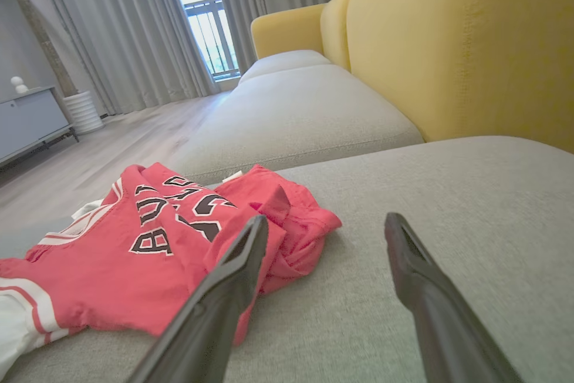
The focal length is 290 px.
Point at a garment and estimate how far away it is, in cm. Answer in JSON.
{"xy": [108, 275], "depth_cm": 24.1}
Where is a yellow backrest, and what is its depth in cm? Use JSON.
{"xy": [484, 40], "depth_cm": 45.4}
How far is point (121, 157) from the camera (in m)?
1.872
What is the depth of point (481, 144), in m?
0.406
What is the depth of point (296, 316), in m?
0.191
